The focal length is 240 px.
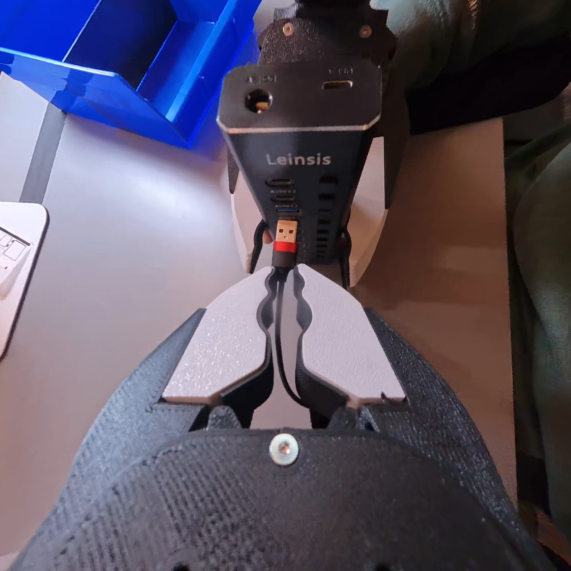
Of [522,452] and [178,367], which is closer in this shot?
[178,367]

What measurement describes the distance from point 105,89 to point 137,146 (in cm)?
9.4

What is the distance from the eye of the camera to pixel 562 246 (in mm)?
164

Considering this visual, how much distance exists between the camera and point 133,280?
285 mm

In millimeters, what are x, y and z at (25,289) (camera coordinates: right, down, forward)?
(-344, 5, 318)

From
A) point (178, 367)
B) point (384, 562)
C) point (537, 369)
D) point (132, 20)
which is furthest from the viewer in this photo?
point (132, 20)

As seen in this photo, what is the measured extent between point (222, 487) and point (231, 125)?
0.094 m

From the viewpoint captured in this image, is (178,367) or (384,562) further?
(178,367)

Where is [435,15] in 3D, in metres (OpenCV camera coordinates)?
(0.110, -0.198, 0.175)

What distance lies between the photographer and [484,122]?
229 millimetres

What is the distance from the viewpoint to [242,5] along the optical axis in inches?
10.53

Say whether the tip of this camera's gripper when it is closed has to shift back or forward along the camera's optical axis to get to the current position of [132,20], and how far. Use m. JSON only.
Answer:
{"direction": "forward", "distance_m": 0.160}

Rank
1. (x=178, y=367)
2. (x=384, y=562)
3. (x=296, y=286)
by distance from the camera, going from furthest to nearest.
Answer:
(x=296, y=286), (x=178, y=367), (x=384, y=562)

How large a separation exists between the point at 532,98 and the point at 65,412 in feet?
1.868

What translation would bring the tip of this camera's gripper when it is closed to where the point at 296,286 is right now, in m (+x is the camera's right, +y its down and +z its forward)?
(0.006, 0.009, -0.026)

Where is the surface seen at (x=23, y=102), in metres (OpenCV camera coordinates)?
(-0.434, -0.303, 0.398)

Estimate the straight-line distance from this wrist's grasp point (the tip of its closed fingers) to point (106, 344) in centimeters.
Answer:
25.7

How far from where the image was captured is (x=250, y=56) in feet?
1.019

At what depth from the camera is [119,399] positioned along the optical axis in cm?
6.3

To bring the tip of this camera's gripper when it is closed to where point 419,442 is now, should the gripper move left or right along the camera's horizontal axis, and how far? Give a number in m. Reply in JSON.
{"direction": "right", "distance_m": 0.031}

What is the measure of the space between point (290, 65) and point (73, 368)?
36.3 cm

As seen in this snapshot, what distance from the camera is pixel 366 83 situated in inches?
2.81

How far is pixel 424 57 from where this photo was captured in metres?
0.190

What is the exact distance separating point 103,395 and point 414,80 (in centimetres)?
43.2

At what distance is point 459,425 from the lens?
58 millimetres

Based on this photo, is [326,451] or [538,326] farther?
[538,326]

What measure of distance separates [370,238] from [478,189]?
0.151m
